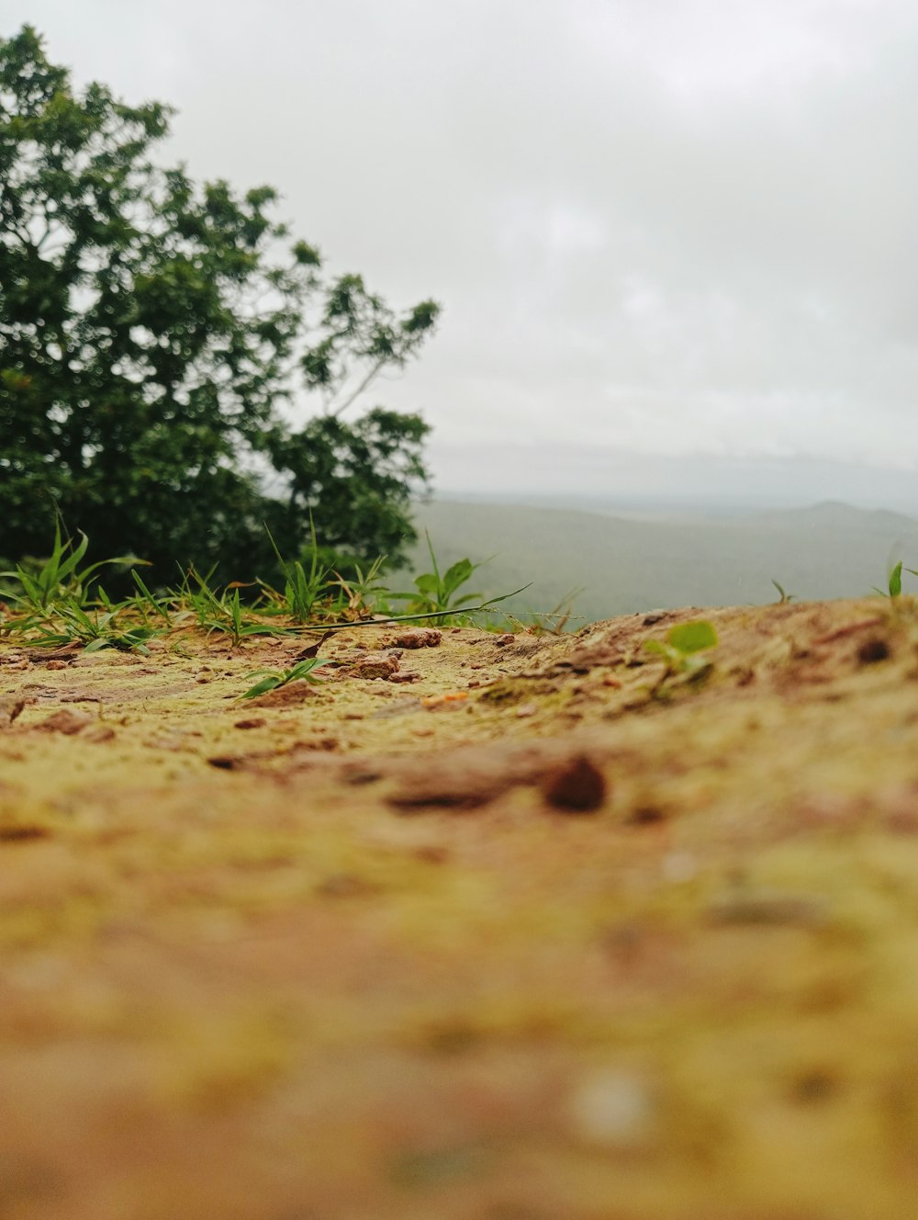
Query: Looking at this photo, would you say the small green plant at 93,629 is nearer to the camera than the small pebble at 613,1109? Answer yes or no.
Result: No
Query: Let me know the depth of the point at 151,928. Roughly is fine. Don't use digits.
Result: Fifteen centimetres
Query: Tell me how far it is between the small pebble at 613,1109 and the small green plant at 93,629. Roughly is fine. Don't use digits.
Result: Forty-nine centimetres
